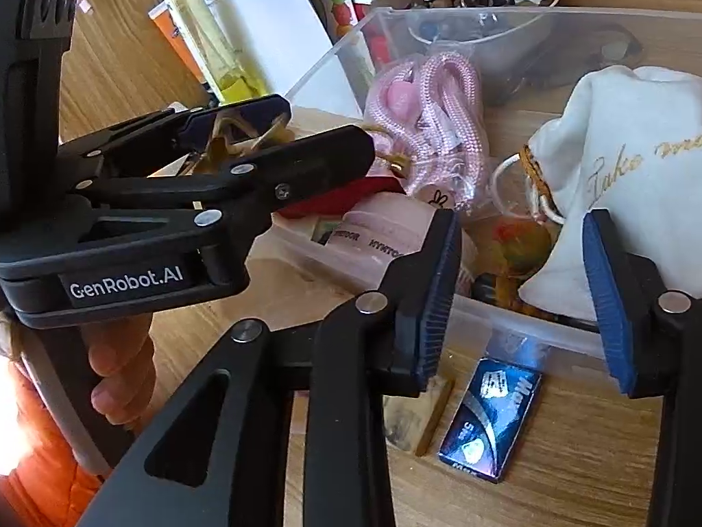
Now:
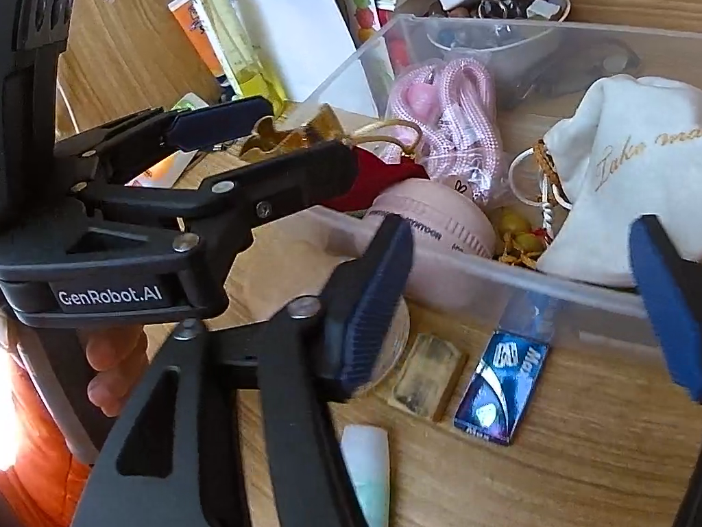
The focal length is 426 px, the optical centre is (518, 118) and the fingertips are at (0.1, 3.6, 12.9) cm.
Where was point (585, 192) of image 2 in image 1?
[577, 207]
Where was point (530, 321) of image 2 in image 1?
[520, 347]
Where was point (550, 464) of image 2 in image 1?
[544, 502]
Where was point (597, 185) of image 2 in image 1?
[590, 203]
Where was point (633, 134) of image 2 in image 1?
[628, 143]
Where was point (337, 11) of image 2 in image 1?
[311, 8]
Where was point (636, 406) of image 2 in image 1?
[639, 440]
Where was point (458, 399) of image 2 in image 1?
[443, 431]
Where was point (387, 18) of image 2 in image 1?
[364, 12]
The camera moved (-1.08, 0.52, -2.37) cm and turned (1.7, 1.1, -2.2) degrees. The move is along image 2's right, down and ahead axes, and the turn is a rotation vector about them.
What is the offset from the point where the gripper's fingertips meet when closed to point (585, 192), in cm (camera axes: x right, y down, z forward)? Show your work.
In image 1: (577, 207)
Lens distortion: small
Without the rotation = (577, 207) rotated by (-1.7, -1.1, 2.2) degrees = (565, 222)
Shift in y = 222 − 192 = 30 px
Pixels from centre = 222 − 118 = 104 px
Depth = (focal length × move down − pixels from centre × move ahead) / shift = (426 × 0.52 − 104 × (-2.37)) / 30 = (221.52 − (-246.48)) / 30 = 468 / 30 = 15.6 cm
Right of the camera = (x − centre x) × depth / focal length = (585 − 518) × 15.6 / 426 = 2.5 cm
Down from the camera = (y − centre y) × depth / focal length = (192 − 118) × 15.6 / 426 = 2.7 cm
Offset = (right, down, depth) − fingertips = (2.5, 2.7, 15.6) − (0.1, 3.6, 12.9) = (2.4, -0.9, 2.7) cm
If I closed now, would that point be between the fingertips? no
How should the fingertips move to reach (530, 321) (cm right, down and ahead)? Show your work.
In image 1: (520, 347)
Lens distortion: too large to triangulate
Depth by eye ≈ 14.8 cm
Right of the camera ≈ 0.5 cm
Down from the camera ≈ 7.7 cm
Offset = (right, down, depth) − fingertips = (0.5, 7.7, 14.8) − (0.1, 3.6, 12.9) = (0.4, 4.1, 1.9) cm
If I closed now, would that point be between the fingertips? no
